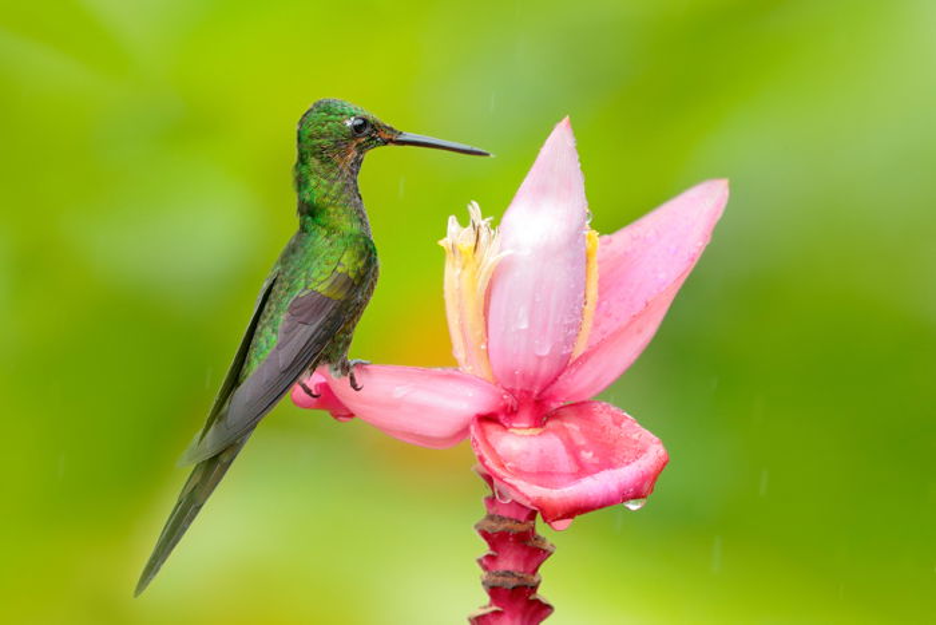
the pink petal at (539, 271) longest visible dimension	0.07m
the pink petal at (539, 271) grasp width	0.02m
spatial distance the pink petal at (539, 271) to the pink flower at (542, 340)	0.02m
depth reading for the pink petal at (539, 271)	0.45m
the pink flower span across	0.09m
